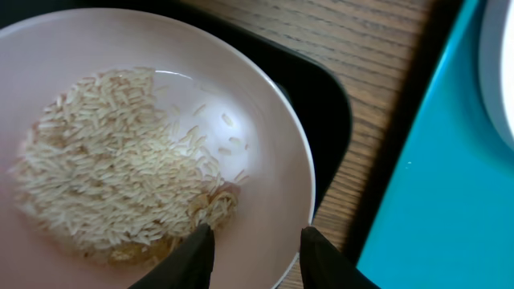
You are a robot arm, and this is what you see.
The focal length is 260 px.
1. What left-right and up-down translation of the end effector aligns it with the teal tray at (x=439, y=244), leaving depth alone in centimetres?
Right: 12.3 cm, down: 6.4 cm
2. How far apart are the fingertips and the black tray at (x=313, y=89) in centimetres?
7.5 cm
3. how far do I still have to push forward to be even with the teal tray at (x=439, y=244)
Answer in centimetres.
5.6 cm
